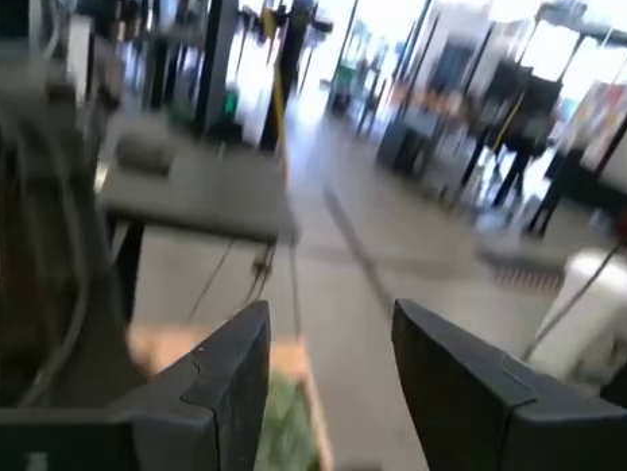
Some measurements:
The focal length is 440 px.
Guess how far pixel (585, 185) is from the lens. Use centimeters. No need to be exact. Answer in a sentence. Seen from the camera, pixel (585, 185) lies at a depth of 432 cm.
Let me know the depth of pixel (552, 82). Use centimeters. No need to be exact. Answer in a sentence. The estimated depth of pixel (552, 82) from the camera is 422 cm.
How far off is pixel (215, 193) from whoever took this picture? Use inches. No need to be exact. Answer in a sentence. The distance between the lens and pixel (215, 193) is 35 in.
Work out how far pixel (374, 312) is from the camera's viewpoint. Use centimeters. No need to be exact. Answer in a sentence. Relative to the camera, pixel (374, 312) sits at a depth of 253 cm.
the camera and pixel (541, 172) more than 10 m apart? no
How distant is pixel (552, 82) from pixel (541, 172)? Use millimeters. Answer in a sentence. Measured in 3D, the distance from pixel (541, 172) to pixel (552, 82) is 897 mm.
